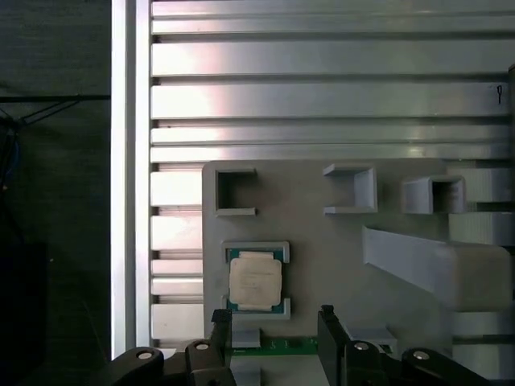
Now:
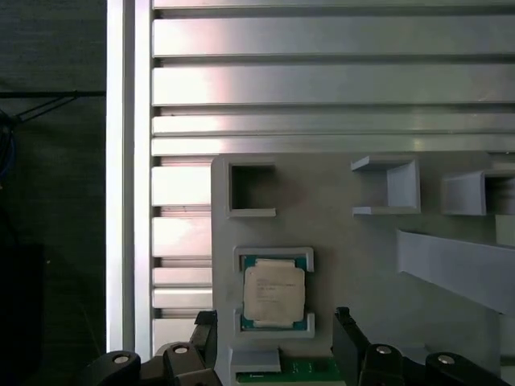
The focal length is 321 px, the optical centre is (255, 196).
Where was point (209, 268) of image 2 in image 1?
[200, 260]
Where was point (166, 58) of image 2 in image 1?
[164, 77]
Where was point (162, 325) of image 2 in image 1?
[160, 310]
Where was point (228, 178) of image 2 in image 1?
[214, 183]
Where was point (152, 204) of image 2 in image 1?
[151, 204]
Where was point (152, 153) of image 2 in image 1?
[151, 160]
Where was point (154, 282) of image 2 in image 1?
[153, 272]
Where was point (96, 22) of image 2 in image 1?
[98, 27]
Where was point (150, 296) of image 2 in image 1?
[149, 285]
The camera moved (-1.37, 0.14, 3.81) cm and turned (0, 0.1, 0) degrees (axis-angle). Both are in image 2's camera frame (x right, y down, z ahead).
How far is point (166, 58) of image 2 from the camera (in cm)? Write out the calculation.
Same point in image 1: (164, 77)
Lens distortion: small
Without the rotation = (164, 77) rotated by (0, -0.1, 0) degrees = (163, 77)
Parallax in y = 77 - 58 = 19 px
Pixels from centre = 77 - 196 = -119 px
Depth = (focal length × move down - pixels from centre × move ahead) / parallax = (321 × 0.14 - (-119) × 3.81) / 19 = (44.94 - (-453.39)) / 19 = 498.33 / 19 = 26.2 cm
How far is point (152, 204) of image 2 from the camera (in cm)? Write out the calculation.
Same point in image 1: (151, 204)
Lens distortion: small
Without the rotation = (151, 204) rotated by (0, -0.1, 0) degrees = (150, 204)
Parallax in x = 150 - 152 = -2 px, too small to triangulate
Estimated depth ≈ 25.3 cm
